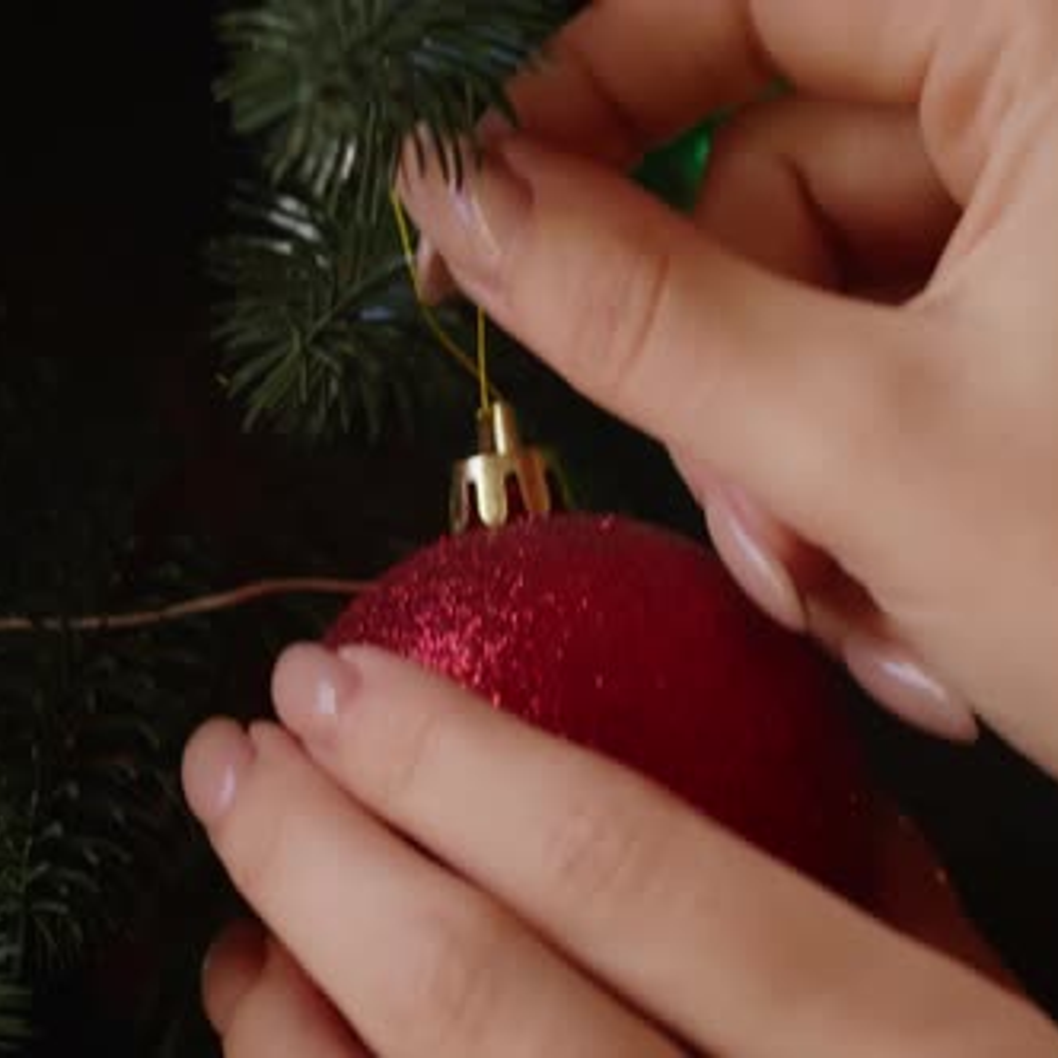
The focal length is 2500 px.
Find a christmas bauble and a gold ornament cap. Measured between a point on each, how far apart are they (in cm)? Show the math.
Christmas bauble: pixel (638, 670), depth ≈ 26.6 cm
Gold ornament cap: pixel (498, 476), depth ≈ 29.5 cm
Gap across the image ≈ 2.8 cm
Depth gap = 29.5 − 26.6 = 2.9 cm
Distance = √(gap across the image² + depth gap²) = √(2.8² + 2.9²) = 4.0 cm
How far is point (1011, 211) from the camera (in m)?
0.27
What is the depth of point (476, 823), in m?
0.27
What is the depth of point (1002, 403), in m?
0.26
